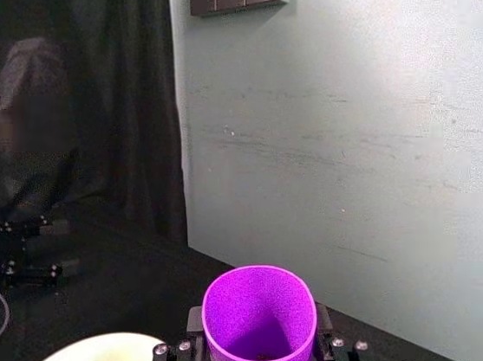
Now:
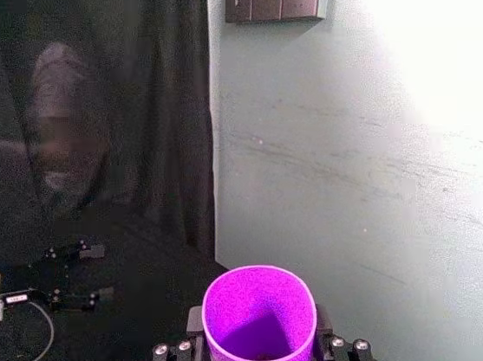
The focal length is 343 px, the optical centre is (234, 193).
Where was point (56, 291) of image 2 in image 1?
[11, 263]
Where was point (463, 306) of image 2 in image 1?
[445, 276]
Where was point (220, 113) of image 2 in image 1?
[190, 109]
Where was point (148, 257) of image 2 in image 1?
[118, 248]
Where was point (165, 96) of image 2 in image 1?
[132, 90]
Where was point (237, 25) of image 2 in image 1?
[201, 18]
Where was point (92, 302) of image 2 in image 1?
[53, 274]
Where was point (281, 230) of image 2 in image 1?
[258, 223]
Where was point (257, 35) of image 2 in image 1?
[222, 25]
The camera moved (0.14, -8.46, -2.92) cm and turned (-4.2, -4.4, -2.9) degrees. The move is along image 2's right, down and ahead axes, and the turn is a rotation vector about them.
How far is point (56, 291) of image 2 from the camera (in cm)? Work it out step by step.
In image 1: (11, 263)
Lens distortion: small
With the camera's turn undone = (11, 263) rotated by (4.2, 4.4, 2.9) degrees = (46, 225)
Shift in y = 225 - 291 = -66 px
Pixels from centre = 225 - 193 = 32 px
Depth = (focal length × move down - pixels from centre × move ahead) / shift = (343 × (-8.46) - 32 × (-2.92)) / (-66) = (-2901.78 - (-93.44)) / (-66) = -2808.34 / (-66) = 42.6 cm
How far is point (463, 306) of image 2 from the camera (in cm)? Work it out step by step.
In image 1: (445, 276)
Lens distortion: small
With the camera's turn undone = (445, 276) rotated by (4.2, 4.4, 2.9) degrees = (475, 265)
Shift in y = 265 - 306 = -41 px
Pixels from centre = 265 - 193 = 72 px
Depth = (focal length × move down - pixels from centre × move ahead) / shift = (343 × (-8.46) - 72 × (-2.92)) / (-41) = (-2901.78 - (-210.24)) / (-41) = -2691.54 / (-41) = 65.6 cm
